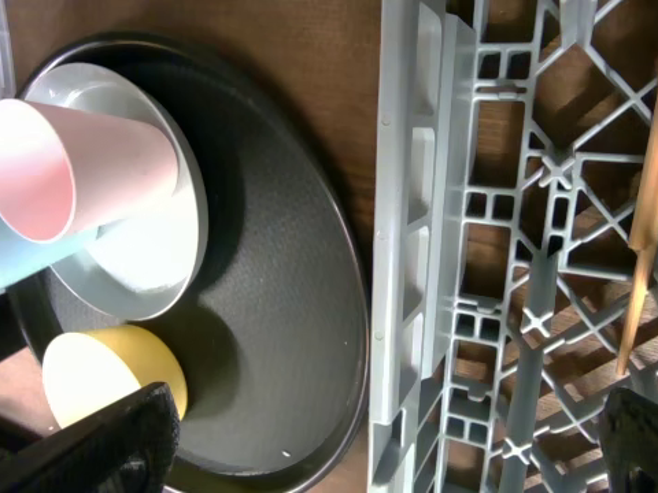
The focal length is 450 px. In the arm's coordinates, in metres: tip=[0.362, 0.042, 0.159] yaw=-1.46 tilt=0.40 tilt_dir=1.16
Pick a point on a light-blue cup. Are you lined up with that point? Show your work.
Light-blue cup: at (2, 259)
Going straight down, the gripper lands at: (493, 244)
Gap right in the picture ≈ -0.285 m
Gap up in the picture ≈ -0.016 m
Picture right, in the arm's axes = (cos(yaw), sin(yaw)) = (cos(-1.46), sin(-1.46)) = (0.111, -0.994)
Picture up, in the arm's axes = (-sin(yaw), cos(yaw)) = (0.994, 0.111)
Move = gap right × picture right + gap up × picture up = -0.285 × (0.111, -0.994) + (-0.016) × (0.994, 0.111) = (-0.048, 0.282) m
Target = tip + move = (0.362, 0.042) + (-0.048, 0.282) = (0.314, 0.324) m
Length of the move = √((-0.048)² + 0.282²) = 0.286 m
Lined up (within 0.02 m)? 0.286 ≥ 0.02, so no
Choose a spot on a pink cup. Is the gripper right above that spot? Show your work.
Pink cup: at (78, 166)
Going straight down, the gripper lands at: (493, 244)
Gap right in the picture ≈ -0.205 m
Gap up in the picture ≈ 0.043 m
Picture right, in the arm's axes = (cos(yaw), sin(yaw)) = (cos(-1.46), sin(-1.46)) = (0.111, -0.994)
Picture up, in the arm's axes = (-sin(yaw), cos(yaw)) = (0.994, 0.111)
Move = gap right × picture right + gap up × picture up = -0.205 × (0.111, -0.994) + 0.043 × (0.994, 0.111) = (0.020, 0.209) m
Target = tip + move = (0.362, 0.042) + (0.020, 0.209) = (0.382, 0.251) m
Length of the move = √(0.020² + 0.209²) = 0.210 m
Lined up (within 0.02 m)? 0.210 ≥ 0.02, so no
